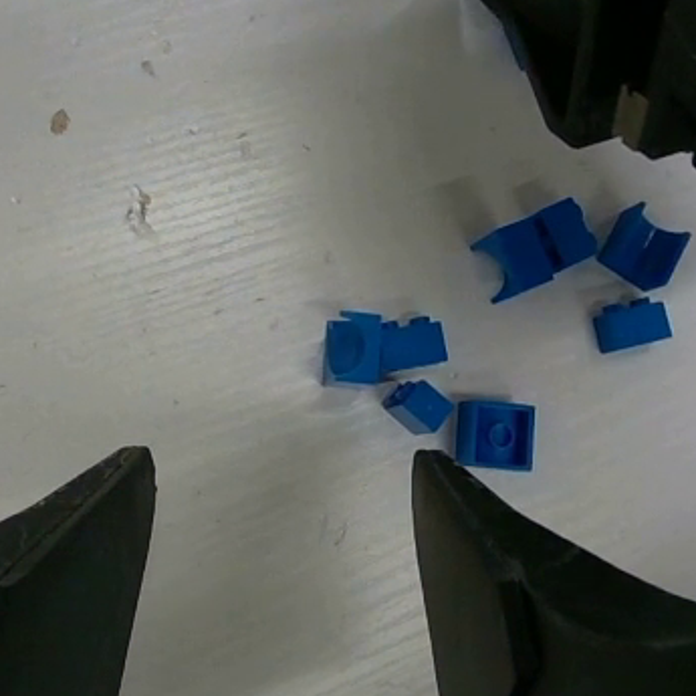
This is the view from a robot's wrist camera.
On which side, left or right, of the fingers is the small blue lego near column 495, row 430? Hmm, right.
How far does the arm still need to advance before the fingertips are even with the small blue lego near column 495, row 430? About 2.6 centimetres, forward only.
